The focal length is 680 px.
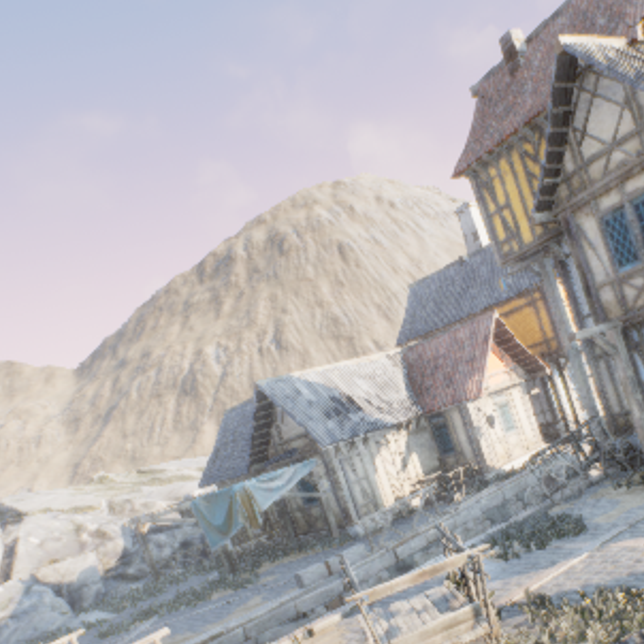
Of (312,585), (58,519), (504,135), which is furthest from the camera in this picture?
(58,519)

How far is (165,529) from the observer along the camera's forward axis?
114 feet

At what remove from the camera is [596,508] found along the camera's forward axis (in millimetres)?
14889

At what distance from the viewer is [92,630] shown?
23.7 m

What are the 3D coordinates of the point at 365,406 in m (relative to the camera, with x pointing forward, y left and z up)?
(26.37, -1.82, -3.37)

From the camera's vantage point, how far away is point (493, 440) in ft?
85.0

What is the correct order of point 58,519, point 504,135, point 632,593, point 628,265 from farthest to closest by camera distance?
point 58,519 > point 504,135 > point 628,265 > point 632,593

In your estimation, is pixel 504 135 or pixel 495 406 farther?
pixel 495 406

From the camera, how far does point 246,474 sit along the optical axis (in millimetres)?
28302

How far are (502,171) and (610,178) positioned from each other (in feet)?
17.9

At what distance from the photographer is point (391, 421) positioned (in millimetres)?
25714

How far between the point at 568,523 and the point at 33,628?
2022 cm

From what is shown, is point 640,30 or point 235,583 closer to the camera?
point 640,30

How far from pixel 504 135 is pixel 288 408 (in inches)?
465

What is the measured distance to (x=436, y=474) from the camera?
83.8 ft

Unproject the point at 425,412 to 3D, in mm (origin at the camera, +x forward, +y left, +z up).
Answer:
(26722, -4218, -3690)

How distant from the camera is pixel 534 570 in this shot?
11834 millimetres

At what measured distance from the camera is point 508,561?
13072 millimetres

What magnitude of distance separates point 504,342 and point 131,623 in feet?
55.8

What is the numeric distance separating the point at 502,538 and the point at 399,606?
6330 millimetres

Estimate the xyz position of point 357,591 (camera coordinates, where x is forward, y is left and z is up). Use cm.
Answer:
(822, -45, -340)

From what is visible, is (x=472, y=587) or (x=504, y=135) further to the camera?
(x=504, y=135)

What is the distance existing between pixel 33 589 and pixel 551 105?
25639mm
